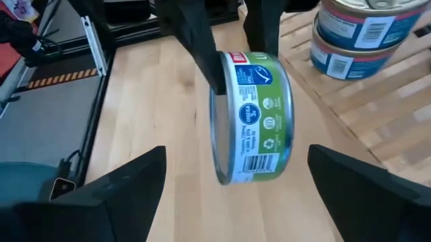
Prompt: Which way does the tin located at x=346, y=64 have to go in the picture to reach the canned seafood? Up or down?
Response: down

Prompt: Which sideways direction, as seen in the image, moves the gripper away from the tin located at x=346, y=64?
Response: left

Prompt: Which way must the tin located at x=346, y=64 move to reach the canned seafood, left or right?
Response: left

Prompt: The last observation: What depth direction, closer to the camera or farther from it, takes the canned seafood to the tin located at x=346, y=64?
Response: farther

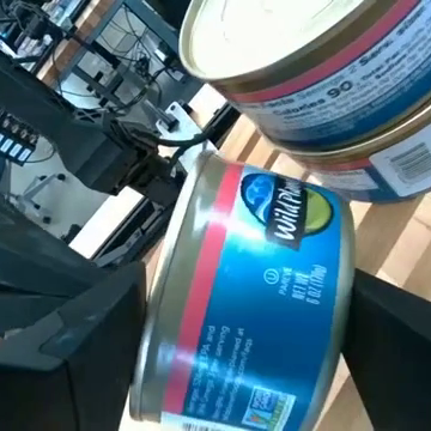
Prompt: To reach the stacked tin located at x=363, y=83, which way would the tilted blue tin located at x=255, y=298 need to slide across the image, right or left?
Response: right

